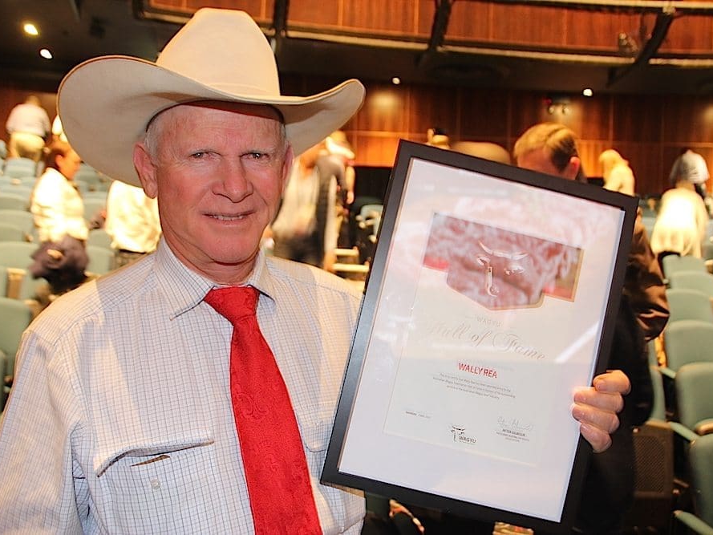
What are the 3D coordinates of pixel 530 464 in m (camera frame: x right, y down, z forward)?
(0.32, 0.36, 1.26)

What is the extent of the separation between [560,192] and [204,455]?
83 cm

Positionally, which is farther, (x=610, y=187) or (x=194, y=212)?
(x=610, y=187)

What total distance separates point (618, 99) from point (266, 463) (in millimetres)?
14802

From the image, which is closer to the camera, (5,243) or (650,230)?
(5,243)

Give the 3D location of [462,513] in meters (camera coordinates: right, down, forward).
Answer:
(0.19, 0.45, 1.24)

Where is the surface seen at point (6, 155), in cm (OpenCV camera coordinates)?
(-702, -225, 1354)

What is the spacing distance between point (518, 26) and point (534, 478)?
10.9 meters

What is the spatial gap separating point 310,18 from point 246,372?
10.0 meters

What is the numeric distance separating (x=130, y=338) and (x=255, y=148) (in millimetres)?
451

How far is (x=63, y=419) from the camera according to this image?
3.93 ft

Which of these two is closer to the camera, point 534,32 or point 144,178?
point 144,178

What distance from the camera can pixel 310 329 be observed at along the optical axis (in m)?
1.53

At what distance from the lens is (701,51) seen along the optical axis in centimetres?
1137

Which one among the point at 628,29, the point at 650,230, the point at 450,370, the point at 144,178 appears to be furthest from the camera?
the point at 628,29

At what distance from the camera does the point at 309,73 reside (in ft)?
40.5

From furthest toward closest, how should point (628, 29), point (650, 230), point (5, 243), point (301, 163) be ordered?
point (628, 29) → point (650, 230) → point (5, 243) → point (301, 163)

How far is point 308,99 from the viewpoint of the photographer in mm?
1430

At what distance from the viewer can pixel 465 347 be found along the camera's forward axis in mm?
1261

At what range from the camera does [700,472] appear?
2.75 meters

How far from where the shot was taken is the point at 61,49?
12.6m

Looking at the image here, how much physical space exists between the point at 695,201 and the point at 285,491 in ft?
19.5

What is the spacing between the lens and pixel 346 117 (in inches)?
69.0
